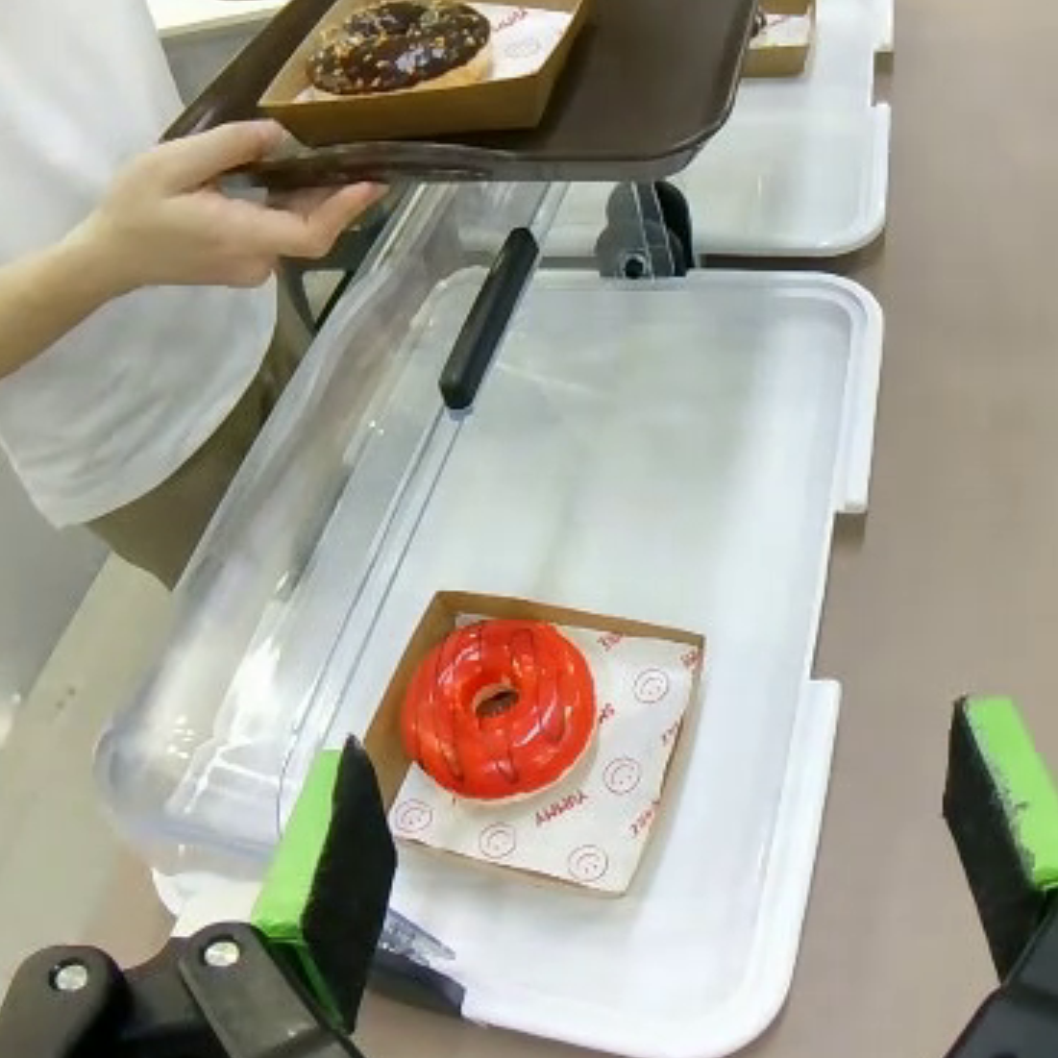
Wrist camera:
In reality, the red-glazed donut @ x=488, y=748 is 9cm wide.
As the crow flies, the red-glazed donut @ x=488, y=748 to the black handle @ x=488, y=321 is 19cm.
